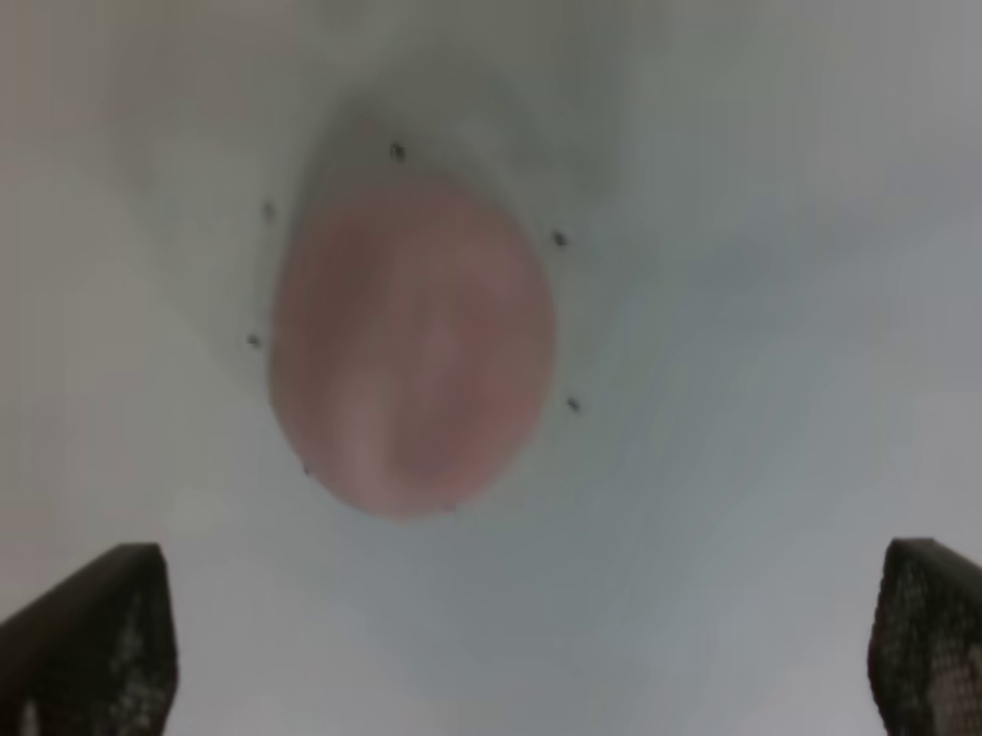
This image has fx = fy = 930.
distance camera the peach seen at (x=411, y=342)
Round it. about 21 centimetres
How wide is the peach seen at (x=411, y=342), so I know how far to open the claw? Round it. about 7 centimetres
